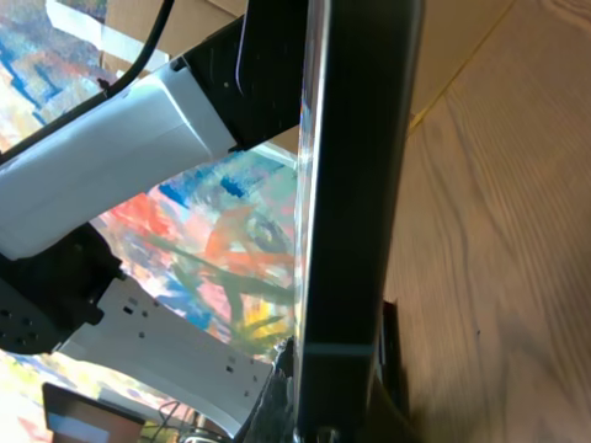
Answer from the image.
For point (x=456, y=94) versus point (x=478, y=336), the deeper object is point (x=456, y=94).
Looking through the camera, point (x=223, y=43) is about 0.189 metres away.
Depth comparison of point (x=124, y=295) and point (x=47, y=362): the farther is point (x=47, y=362).
The direct distance between point (x=223, y=43) and point (x=33, y=342) works out to 0.246 metres.
As far as I can tell, point (x=509, y=415) is 0.328 metres from the camera.
Measured from the camera, point (x=33, y=342) is 0.285 metres away.
The segment joining point (x=478, y=336) and point (x=456, y=94) has a length of 0.429 metres.
